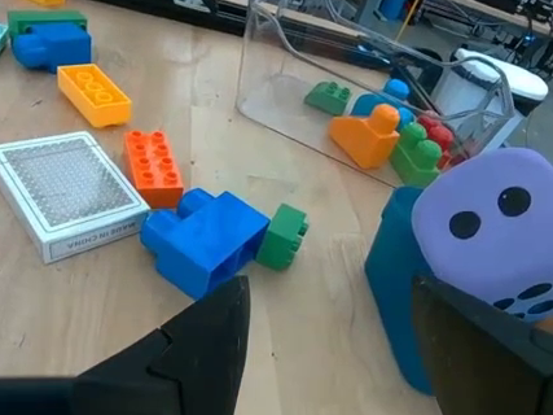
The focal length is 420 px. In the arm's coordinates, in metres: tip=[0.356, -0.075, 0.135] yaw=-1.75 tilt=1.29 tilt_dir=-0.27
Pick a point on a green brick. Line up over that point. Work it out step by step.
Green brick: at (285, 236)
Spot straight below the gripper: below the image
Offset right in the image ≈ 0.015 m
Offset up in the image ≈ 0.133 m
Image right, in the arm's axes = (cos(yaw), sin(yaw)) = (cos(-1.75), sin(-1.75)) = (-0.178, -0.984)
Image up, in the arm's axes = (-sin(yaw), cos(yaw)) = (0.984, -0.178)
Move = offset right × image right + offset up × image up = 0.015 × (-0.178, -0.984) + 0.133 × (0.984, -0.178) = (0.128, -0.038) m
Target = tip + move = (0.356, -0.075) + (0.128, -0.038) = (0.484, -0.113) m
Length of the move = √(0.128² + (-0.038)²) = 0.134 m
Already lined up (within 0.02 m)? 0.134 ≥ 0.02, so no
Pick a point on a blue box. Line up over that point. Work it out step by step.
Blue box: at (398, 295)
Spot straight below the gripper: below the image
Offset right in the image ≈ 0.087 m
Offset up in the image ≈ 0.101 m
Image right, in the arm's axes = (cos(yaw), sin(yaw)) = (cos(-1.75), sin(-1.75)) = (-0.178, -0.984)
Image up, in the arm's axes = (-sin(yaw), cos(yaw)) = (0.984, -0.178)
Move = offset right × image right + offset up × image up = 0.087 × (-0.178, -0.984) + 0.101 × (0.984, -0.178) = (0.084, -0.104) m
Target = tip + move = (0.356, -0.075) + (0.084, -0.104) = (0.440, -0.179) m
Length of the move = √(0.084² + (-0.104)²) = 0.134 m
Already lined up (within 0.02 m)? 0.134 ≥ 0.02, so no
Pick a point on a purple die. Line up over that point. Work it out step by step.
Purple die: at (509, 232)
Spot straight below the gripper: below the image
Offset right in the image ≈ 0.110 m
Offset up in the image ≈ 0.085 m
Image right, in the arm's axes = (cos(yaw), sin(yaw)) = (cos(-1.75), sin(-1.75)) = (-0.178, -0.984)
Image up, in the arm's axes = (-sin(yaw), cos(yaw)) = (0.984, -0.178)
Move = offset right × image right + offset up × image up = 0.110 × (-0.178, -0.984) + 0.085 × (0.984, -0.178) = (0.064, -0.123) m
Target = tip + move = (0.356, -0.075) + (0.064, -0.123) = (0.420, -0.198) m
Length of the move = √(0.064² + (-0.123)²) = 0.139 m
Already lined up (within 0.02 m)? 0.139 ≥ 0.02, so no
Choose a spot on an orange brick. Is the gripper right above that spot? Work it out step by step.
Orange brick: at (153, 167)
Spot straight below the gripper: below the image
Offset right in the image ≈ -0.082 m
Offset up in the image ≈ 0.183 m
Image right, in the arm's axes = (cos(yaw), sin(yaw)) = (cos(-1.75), sin(-1.75)) = (-0.178, -0.984)
Image up, in the arm's axes = (-sin(yaw), cos(yaw)) = (0.984, -0.178)
Move = offset right × image right + offset up × image up = -0.082 × (-0.178, -0.984) + 0.183 × (0.984, -0.178) = (0.195, 0.048) m
Target = tip + move = (0.356, -0.075) + (0.195, 0.048) = (0.551, -0.027) m
Length of the move = √(0.195² + 0.048²) = 0.201 m
Lined up (within 0.02 m)? 0.201 ≥ 0.02, so no
